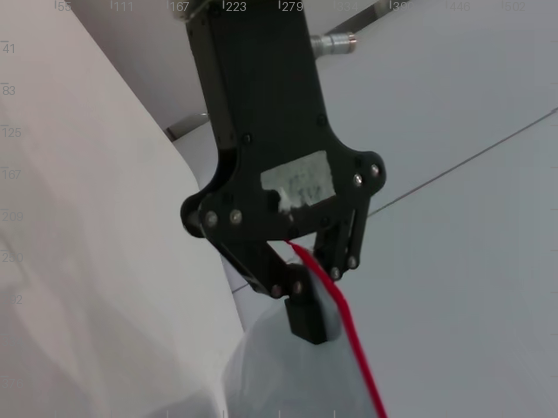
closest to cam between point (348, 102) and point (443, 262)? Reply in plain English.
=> It's point (443, 262).
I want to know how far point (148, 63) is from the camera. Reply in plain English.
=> 800 mm from the camera.
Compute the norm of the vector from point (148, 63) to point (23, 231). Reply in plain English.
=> It comes to 579 mm.
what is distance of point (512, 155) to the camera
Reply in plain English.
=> I'd estimate 615 mm.
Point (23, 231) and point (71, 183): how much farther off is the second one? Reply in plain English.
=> Point (71, 183) is 85 mm farther back.
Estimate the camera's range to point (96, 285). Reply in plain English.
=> Estimated at 315 mm.
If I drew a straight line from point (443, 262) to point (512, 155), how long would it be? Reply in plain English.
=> Just about 157 mm.
